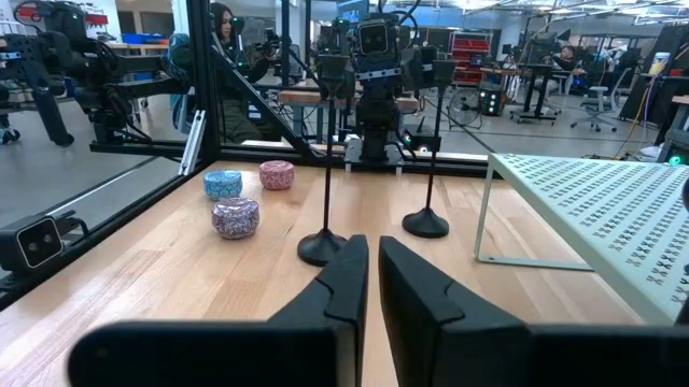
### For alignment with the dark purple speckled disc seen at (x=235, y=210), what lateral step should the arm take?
left 15.2 cm

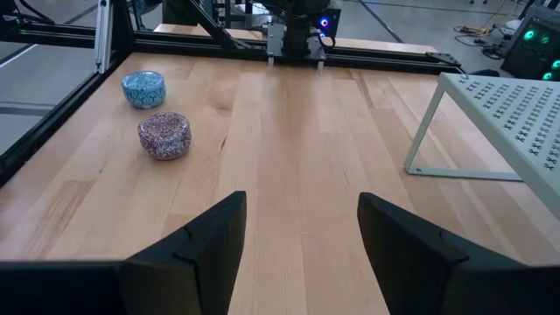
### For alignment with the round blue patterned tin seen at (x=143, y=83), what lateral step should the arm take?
left 21.8 cm

